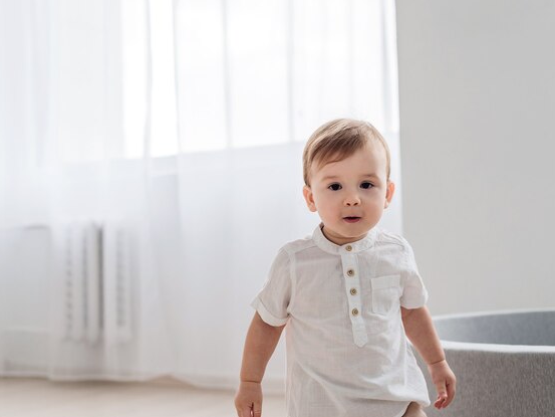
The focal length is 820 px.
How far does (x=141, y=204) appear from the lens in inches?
122

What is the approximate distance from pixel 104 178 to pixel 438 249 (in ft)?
5.42

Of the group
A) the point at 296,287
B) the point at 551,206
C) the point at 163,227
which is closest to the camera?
the point at 296,287

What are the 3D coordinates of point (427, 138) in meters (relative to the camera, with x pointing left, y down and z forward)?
(-0.37, -0.18, 2.04)

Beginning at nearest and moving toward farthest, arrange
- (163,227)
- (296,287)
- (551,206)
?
(296,287) < (551,206) < (163,227)

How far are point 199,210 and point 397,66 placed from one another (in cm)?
105

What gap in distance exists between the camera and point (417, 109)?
2059mm

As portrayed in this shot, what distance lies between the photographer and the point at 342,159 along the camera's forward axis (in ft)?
3.35

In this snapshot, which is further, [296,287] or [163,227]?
[163,227]

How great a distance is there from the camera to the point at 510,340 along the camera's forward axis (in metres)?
1.66

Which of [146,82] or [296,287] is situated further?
[146,82]

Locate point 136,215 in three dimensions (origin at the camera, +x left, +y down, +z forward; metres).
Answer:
(0.54, 0.03, 3.14)

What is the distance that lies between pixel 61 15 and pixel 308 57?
4.34 ft

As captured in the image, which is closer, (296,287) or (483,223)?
(296,287)

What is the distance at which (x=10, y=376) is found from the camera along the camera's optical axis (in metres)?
3.46

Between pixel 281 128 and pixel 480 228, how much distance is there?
2.98ft

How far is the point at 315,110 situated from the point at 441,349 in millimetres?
1538

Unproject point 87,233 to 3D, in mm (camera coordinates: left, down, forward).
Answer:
(759, 100, 3268)

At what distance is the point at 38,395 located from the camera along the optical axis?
294 centimetres

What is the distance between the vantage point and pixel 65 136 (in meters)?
3.38

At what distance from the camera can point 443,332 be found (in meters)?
1.54

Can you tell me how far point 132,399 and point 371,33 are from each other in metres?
1.42

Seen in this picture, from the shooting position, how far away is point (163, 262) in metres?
3.05
